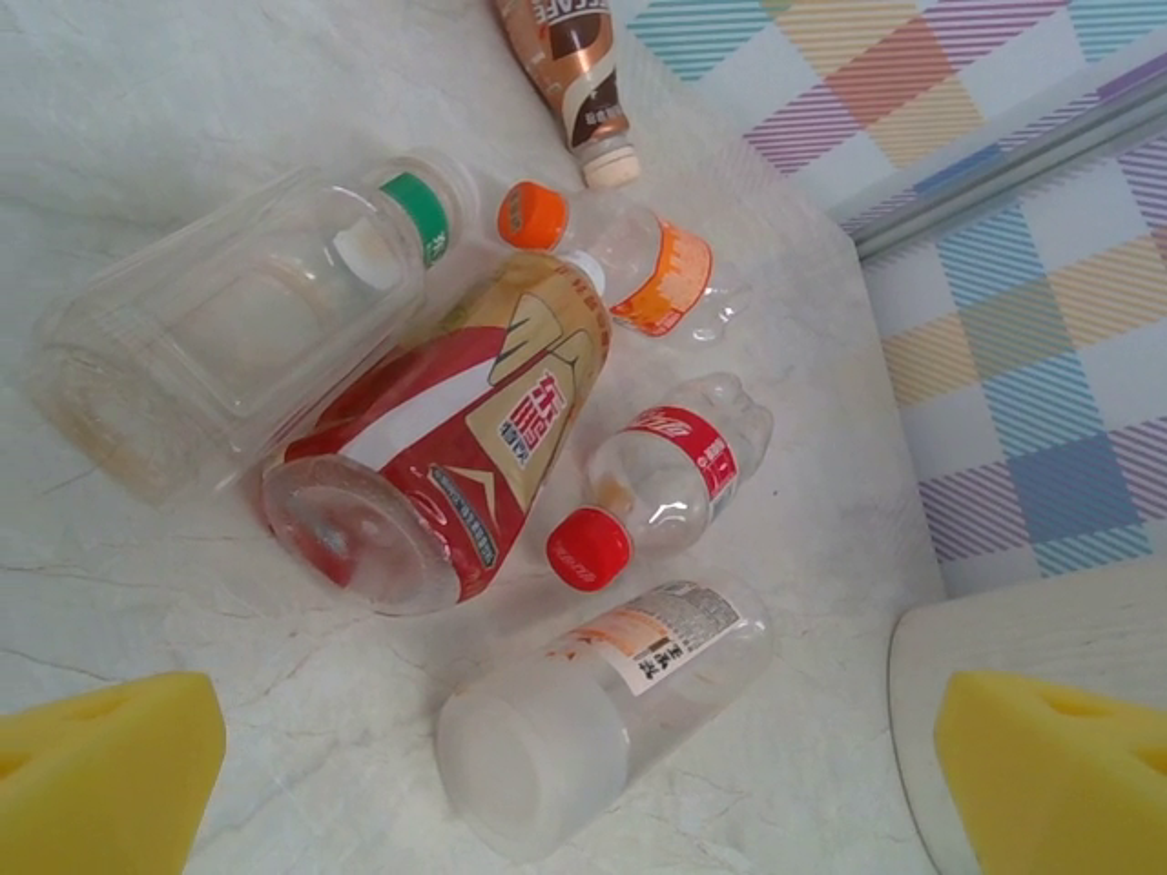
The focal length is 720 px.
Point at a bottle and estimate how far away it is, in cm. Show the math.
Pixel: (662, 478)
Edge pixels: (609, 437), (703, 531)
Apparent span = √((703 - 609)² + (531 - 437)²) = 133 px
True span ≈ 5.8 cm
Distance = focal length · true span / apparent span = 720 · 5.8 / 133 = 31.4 cm
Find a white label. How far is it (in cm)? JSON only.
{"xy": [653, 633], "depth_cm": 26.7}
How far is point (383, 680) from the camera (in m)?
0.238
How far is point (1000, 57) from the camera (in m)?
0.628
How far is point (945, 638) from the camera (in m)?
0.516
